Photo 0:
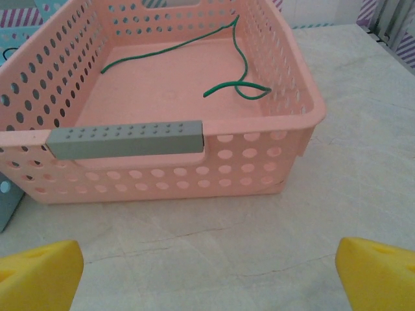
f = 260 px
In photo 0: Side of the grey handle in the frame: left.
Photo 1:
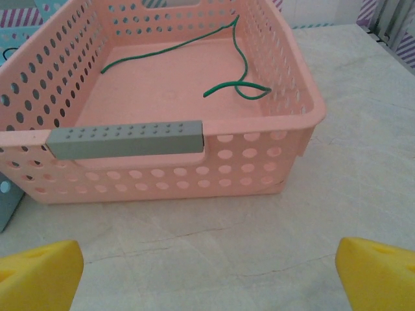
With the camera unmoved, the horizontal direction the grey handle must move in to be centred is right.
